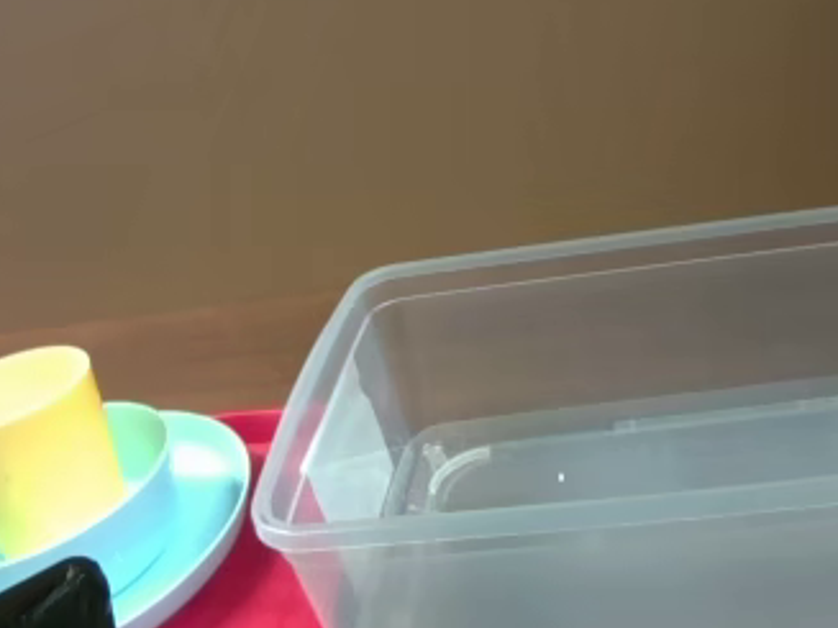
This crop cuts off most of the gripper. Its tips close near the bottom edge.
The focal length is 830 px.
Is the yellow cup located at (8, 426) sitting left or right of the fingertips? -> Left
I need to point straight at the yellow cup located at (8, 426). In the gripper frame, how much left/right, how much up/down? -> 8.0 in left; 4.6 in down
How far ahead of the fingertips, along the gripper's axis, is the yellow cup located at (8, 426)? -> 8.2 in
